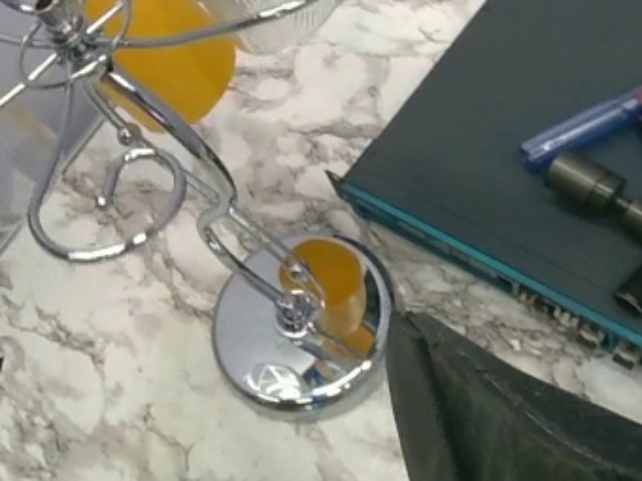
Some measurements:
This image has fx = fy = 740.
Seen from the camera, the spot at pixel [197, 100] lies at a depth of 17.5 inches.
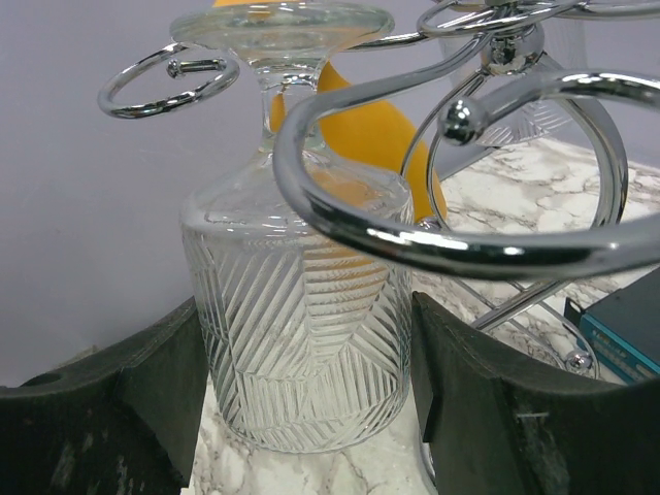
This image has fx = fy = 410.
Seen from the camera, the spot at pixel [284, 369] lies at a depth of 4.2 inches.
